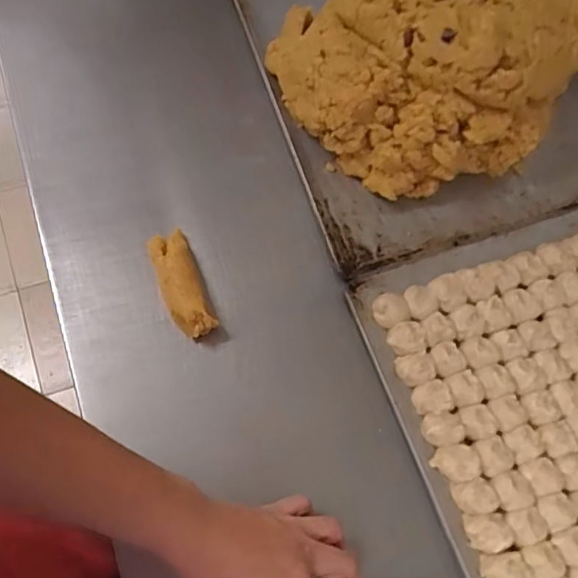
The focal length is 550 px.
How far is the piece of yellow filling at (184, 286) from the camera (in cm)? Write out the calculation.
Edge pixels: (159, 235), (199, 341)
True span ≈ 10.8 cm
Span in the image = sqrt((199 - 159)^2 + (341 - 235)^2) = 113 px
Depth = focal length * true span / span in the image = 550 * 10.8 / 113 = 52.6 cm
